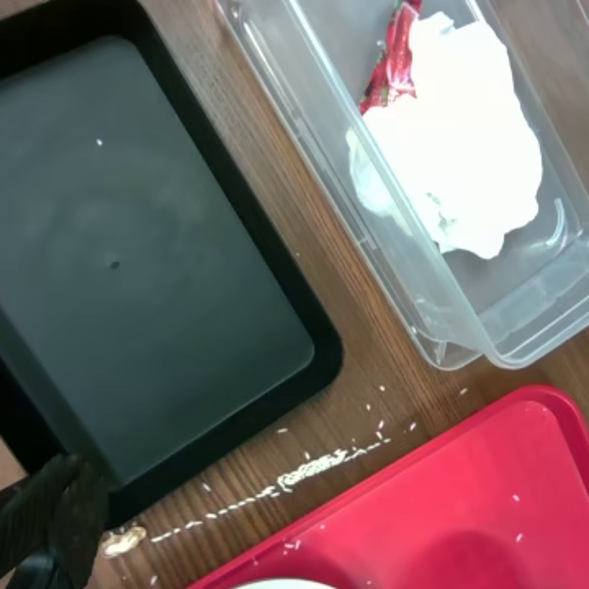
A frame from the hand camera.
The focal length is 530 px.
Operator: how far is the red wrapper at 391,84 away from the gripper tips
No need to be exact.
Robot: around 0.32 m
Operator: Give me the in-plane correction for aiming the gripper at the red tray at 481,514. No need to be exact.
Robot: right by 0.10 m, then down by 0.26 m
Operator: Sideways distance, fingertips to the black tray at 46,203? No need to be exact.
Robot: left by 0.19 m
